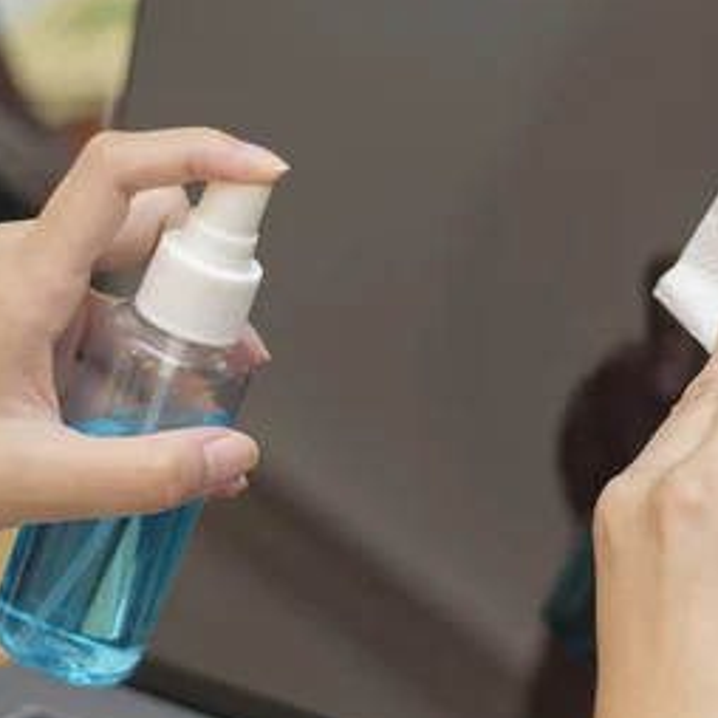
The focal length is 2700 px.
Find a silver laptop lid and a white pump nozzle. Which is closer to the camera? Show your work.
Silver laptop lid: pixel (555, 346), depth ≈ 70.0 cm
White pump nozzle: pixel (207, 267), depth ≈ 60.0 cm
Comparison: 60.0 < 70.0
Closer to the camera: white pump nozzle
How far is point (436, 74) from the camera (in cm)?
72.7
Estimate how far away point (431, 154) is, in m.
0.728
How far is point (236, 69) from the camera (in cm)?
75.4
